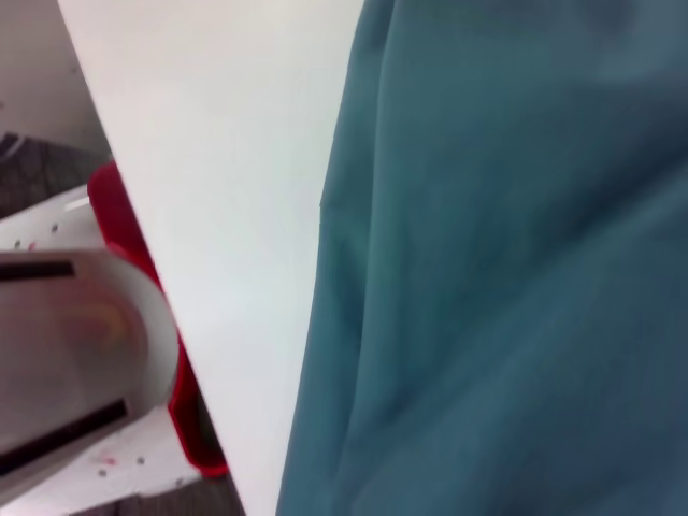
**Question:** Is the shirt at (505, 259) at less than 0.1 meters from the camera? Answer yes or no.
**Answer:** No

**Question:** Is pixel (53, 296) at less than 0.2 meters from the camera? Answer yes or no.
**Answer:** No

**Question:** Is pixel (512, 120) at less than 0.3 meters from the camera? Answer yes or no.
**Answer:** Yes

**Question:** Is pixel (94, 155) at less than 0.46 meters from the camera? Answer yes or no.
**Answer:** No

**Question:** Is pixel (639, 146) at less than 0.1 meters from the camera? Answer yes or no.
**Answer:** No

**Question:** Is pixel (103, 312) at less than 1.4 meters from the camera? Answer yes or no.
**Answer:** Yes

